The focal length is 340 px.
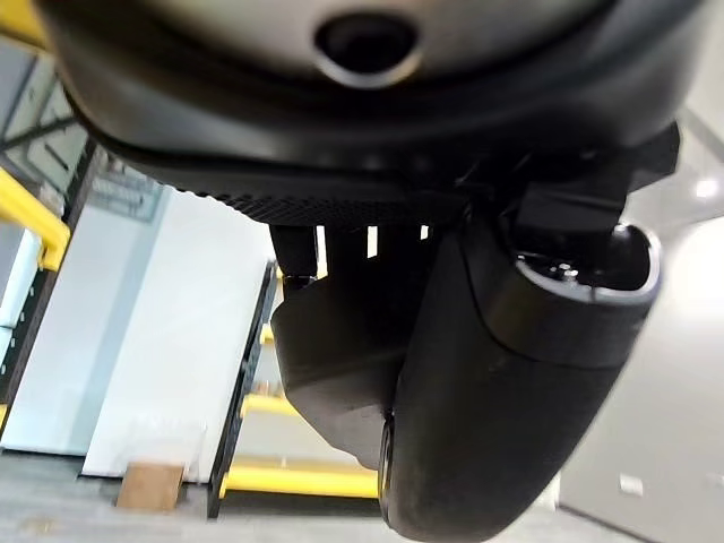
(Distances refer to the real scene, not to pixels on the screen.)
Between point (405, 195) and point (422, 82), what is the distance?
0.019m

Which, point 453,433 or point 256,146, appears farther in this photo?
point 453,433

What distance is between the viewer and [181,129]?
53mm

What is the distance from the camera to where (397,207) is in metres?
0.071

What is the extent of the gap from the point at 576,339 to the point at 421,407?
1.45 inches

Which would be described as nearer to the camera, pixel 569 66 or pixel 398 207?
pixel 569 66

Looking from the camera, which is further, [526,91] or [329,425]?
[329,425]

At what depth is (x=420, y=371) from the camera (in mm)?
80

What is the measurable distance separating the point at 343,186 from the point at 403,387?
53 millimetres

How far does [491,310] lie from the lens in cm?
6.2

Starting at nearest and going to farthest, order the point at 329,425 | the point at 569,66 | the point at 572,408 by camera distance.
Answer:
the point at 569,66 → the point at 572,408 → the point at 329,425

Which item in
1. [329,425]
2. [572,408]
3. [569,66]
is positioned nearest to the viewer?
[569,66]

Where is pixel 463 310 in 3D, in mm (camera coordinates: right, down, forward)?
(17, 4, 66)

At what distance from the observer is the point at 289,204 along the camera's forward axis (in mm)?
76

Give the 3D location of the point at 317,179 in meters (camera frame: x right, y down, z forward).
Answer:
(-0.010, -0.019, 0.060)

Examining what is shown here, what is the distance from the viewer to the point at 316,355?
0.105 meters

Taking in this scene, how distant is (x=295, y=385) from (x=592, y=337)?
0.262 feet

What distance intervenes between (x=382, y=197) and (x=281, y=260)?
90mm

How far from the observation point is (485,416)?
72 millimetres

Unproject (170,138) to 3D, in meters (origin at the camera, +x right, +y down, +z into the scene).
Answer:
(-0.033, -0.024, 0.055)

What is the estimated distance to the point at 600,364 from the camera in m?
0.064

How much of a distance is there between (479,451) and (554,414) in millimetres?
19

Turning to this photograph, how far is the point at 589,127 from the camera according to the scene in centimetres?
4.9
